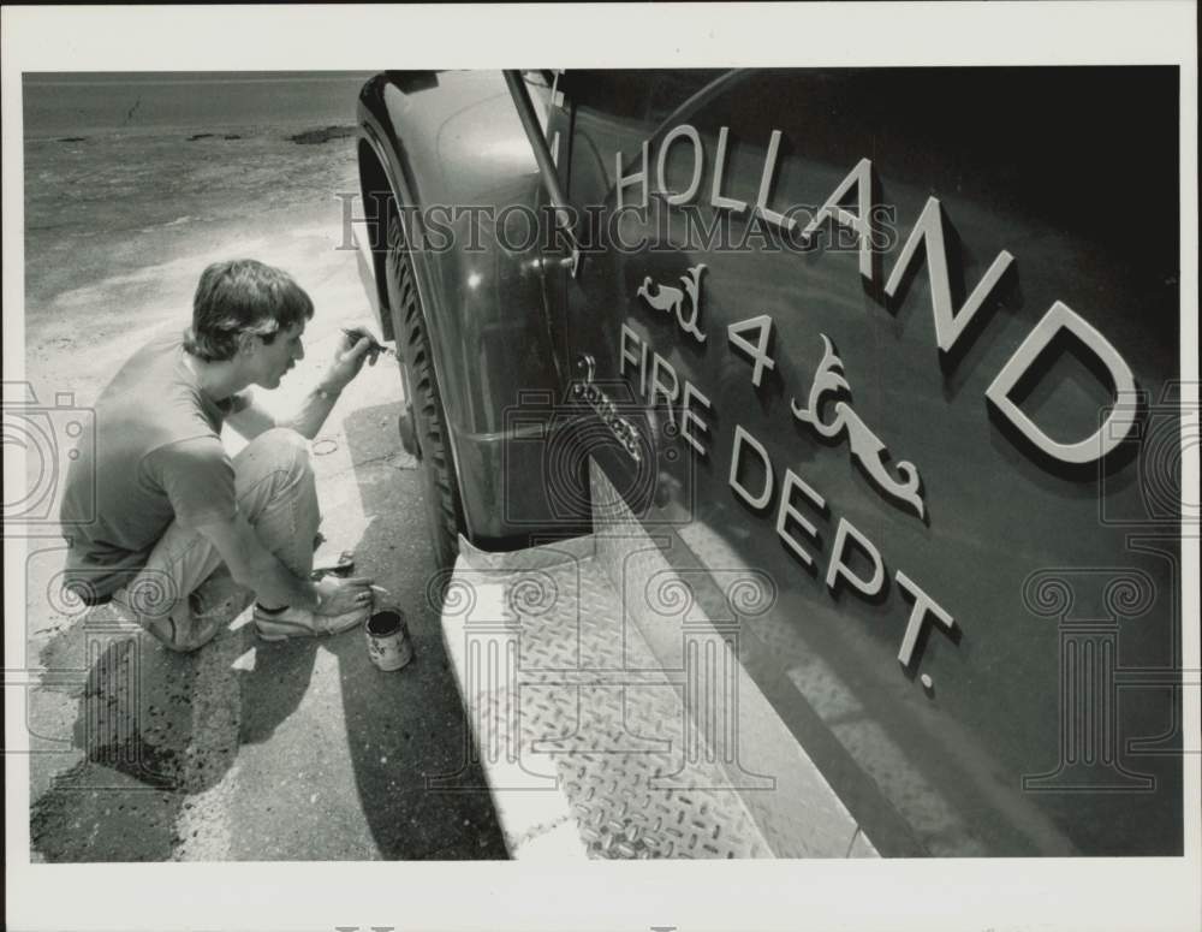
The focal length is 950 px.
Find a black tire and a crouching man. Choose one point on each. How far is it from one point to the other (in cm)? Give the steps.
Black tire: at (423, 399), depth ≈ 221.3 cm
Crouching man: at (202, 494), depth ≈ 208.0 cm
Gap across the image ≈ 50.9 cm
Depth gap = 221.3 - 208.0 = 13.3 cm
Distance = sqrt(gap across the image^2 + depth gap^2) = sqrt(50.9^2 + 13.3^2) = 52.6 cm
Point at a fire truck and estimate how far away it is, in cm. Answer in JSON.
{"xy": [797, 452], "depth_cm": 131.9}
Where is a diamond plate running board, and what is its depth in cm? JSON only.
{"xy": [622, 710], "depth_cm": 177.9}
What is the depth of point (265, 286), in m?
2.10
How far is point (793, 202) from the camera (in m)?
1.24
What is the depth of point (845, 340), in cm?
120.8
